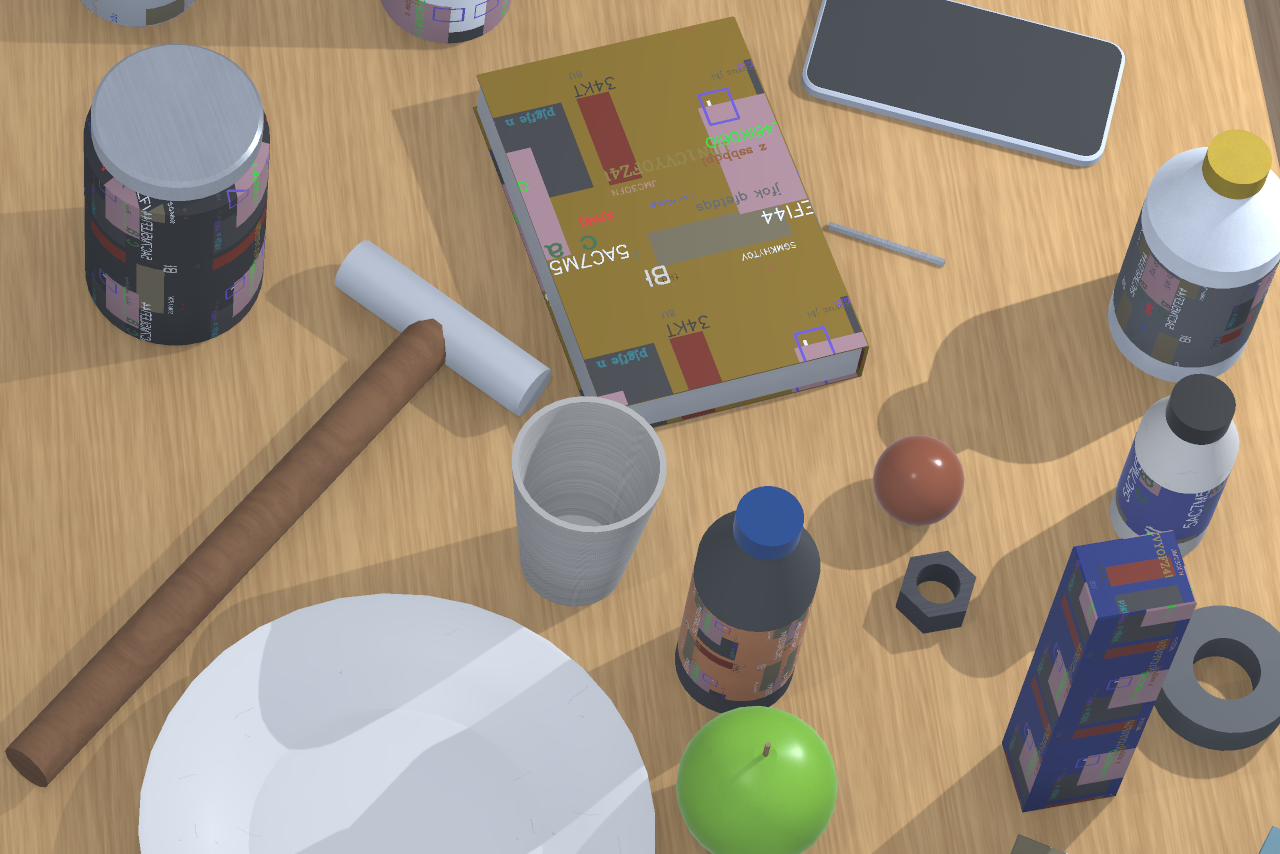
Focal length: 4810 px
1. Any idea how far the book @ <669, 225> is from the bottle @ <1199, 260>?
0.26 metres
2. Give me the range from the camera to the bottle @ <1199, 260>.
2.23 metres
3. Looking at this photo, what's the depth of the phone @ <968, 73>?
2.38 metres
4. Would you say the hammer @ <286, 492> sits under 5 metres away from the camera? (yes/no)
Yes
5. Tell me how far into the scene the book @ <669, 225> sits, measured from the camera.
2.30 metres
